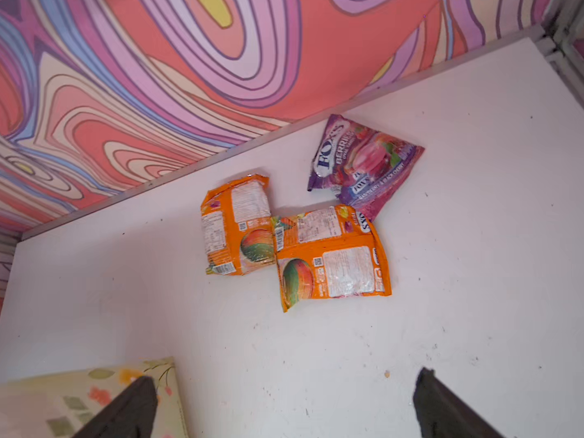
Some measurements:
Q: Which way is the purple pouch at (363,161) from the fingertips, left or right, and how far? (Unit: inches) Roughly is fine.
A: right 5
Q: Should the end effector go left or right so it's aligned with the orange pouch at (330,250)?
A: right
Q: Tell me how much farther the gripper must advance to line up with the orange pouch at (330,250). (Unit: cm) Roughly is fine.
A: 26
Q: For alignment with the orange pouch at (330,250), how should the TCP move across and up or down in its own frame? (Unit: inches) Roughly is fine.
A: right 3, down 4
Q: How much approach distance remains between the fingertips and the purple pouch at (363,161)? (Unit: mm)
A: 322
